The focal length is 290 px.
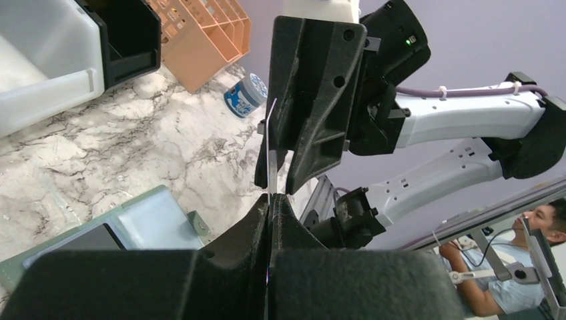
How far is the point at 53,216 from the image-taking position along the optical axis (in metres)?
0.228

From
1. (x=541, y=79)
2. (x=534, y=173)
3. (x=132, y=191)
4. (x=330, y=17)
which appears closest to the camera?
(x=330, y=17)

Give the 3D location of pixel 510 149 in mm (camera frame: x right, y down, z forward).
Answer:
(305, -20, 389)

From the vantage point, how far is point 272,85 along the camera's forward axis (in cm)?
19.5

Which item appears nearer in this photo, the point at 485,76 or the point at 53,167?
the point at 53,167

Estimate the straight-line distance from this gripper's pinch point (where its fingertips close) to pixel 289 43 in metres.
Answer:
0.114

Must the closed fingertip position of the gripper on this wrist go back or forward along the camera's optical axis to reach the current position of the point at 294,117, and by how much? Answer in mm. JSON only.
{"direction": "forward", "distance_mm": 61}

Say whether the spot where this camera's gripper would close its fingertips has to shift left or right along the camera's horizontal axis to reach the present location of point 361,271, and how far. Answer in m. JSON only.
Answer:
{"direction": "right", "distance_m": 0.016}

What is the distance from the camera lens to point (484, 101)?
346 millimetres

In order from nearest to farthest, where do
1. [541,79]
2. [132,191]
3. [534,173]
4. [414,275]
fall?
[414,275] < [132,191] < [534,173] < [541,79]

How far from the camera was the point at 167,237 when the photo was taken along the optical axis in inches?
11.30

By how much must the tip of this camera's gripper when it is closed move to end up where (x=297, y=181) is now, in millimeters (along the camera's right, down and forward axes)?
(14, -8, 19)

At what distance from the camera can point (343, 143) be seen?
222 millimetres

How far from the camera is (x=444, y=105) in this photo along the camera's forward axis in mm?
337

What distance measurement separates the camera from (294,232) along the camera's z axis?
0.092 m

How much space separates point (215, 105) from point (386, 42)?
0.353 metres

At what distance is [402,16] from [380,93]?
2.94 inches

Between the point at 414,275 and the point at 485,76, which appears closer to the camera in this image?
the point at 414,275

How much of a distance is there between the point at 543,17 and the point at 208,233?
2.538 feet

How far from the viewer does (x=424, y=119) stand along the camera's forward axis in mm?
333

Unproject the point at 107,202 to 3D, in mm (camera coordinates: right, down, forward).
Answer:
(-168, 37, 271)

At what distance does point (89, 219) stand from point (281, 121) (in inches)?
7.72

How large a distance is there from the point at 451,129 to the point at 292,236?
0.339 metres

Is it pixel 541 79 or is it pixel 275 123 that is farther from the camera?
pixel 541 79

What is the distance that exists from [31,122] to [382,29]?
30.2 cm

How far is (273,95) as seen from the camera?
19.3cm

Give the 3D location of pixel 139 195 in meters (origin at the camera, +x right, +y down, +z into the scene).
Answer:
(-0.150, 0.033, 0.294)
